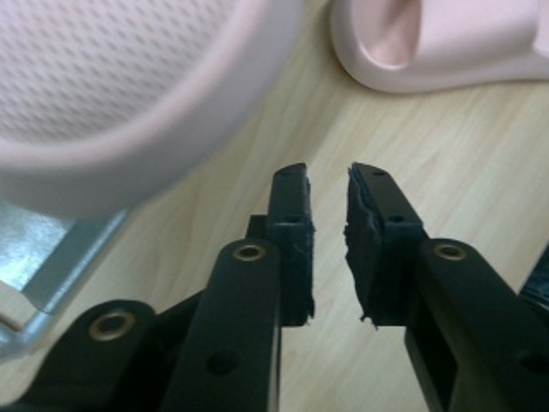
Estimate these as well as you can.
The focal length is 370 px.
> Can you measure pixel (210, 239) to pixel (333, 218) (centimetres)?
around 9.6 cm
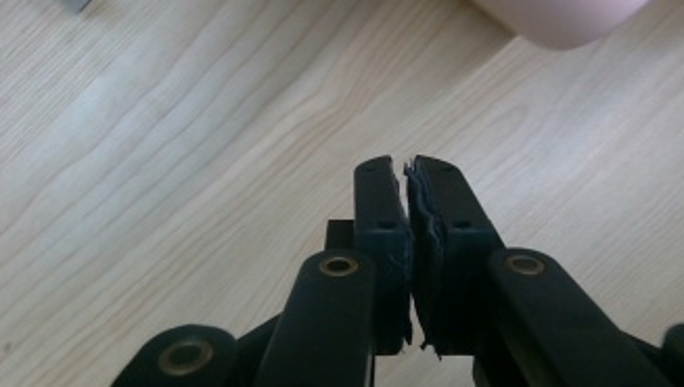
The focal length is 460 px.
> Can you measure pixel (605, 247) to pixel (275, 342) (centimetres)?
around 18.1 cm
